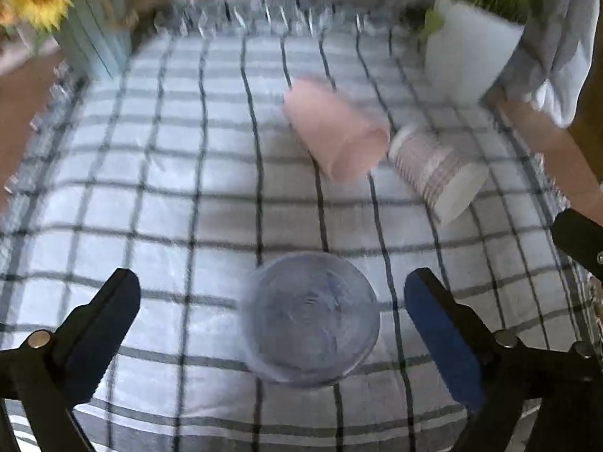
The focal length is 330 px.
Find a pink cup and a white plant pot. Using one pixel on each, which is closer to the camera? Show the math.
Pink cup: pixel (327, 124), depth ≈ 30.1 cm
White plant pot: pixel (474, 46), depth ≈ 35.1 cm
Compare the depths: 30.1 < 35.1
Closer to the camera: pink cup
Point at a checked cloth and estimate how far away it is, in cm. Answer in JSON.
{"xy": [174, 172], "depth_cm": 33.3}
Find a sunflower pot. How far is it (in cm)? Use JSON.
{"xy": [95, 36], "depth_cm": 36.9}
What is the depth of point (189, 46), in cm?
49.2
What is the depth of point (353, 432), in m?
0.188
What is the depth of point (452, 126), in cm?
39.6
